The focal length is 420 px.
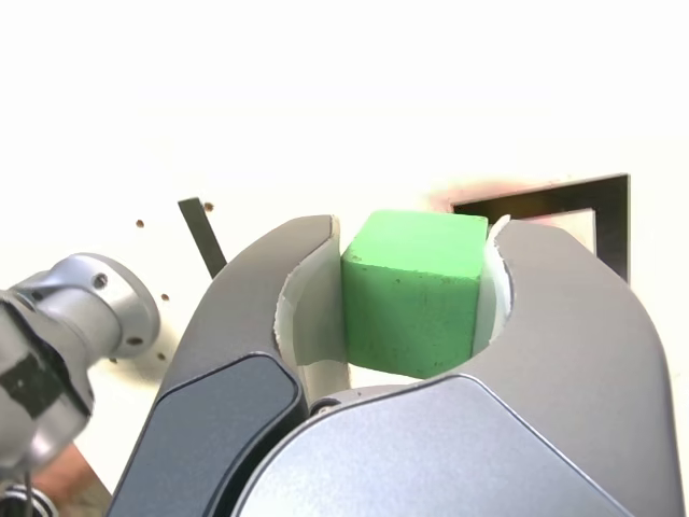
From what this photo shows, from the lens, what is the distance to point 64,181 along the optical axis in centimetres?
32.2

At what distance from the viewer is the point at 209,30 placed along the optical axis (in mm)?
249

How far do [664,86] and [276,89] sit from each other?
0.688ft

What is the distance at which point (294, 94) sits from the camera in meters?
0.26

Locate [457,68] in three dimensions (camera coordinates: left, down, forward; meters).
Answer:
(-0.063, -0.104, 0.229)

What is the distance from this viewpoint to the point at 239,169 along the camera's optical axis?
285 mm

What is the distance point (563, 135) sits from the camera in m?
0.23

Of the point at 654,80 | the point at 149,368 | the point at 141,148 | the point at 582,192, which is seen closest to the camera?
the point at 654,80

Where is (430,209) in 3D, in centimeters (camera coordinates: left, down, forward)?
(-5.7, -3.2, 26.8)

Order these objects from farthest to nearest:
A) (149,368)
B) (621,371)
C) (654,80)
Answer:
1. (149,368)
2. (654,80)
3. (621,371)

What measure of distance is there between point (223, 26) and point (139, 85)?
7.3cm

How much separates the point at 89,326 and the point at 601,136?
368 mm

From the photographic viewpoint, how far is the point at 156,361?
0.39 m

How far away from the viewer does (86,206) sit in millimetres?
328

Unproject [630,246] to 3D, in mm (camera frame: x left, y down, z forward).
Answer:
(-173, -8, 250)

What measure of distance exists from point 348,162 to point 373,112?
34 mm

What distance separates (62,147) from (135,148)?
62 millimetres

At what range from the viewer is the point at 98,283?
33.9 centimetres

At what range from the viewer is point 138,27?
257mm

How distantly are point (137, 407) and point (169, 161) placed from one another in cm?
27.6

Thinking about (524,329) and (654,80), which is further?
(654,80)

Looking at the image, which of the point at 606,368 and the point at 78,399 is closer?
the point at 606,368

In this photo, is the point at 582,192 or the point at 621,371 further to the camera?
the point at 582,192
